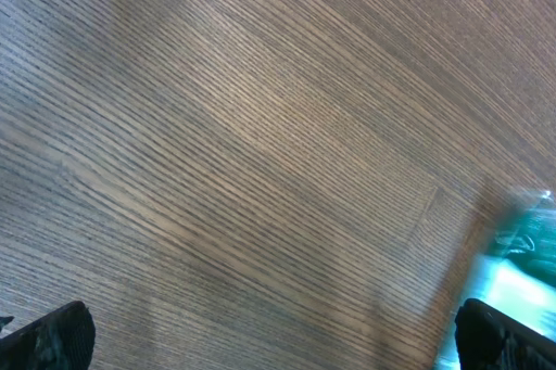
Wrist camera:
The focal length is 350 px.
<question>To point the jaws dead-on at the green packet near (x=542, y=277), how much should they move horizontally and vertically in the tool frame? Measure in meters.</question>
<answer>right by 0.169 m, down by 0.072 m</answer>
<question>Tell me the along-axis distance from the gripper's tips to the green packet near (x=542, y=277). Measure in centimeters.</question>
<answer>10.7 cm</answer>
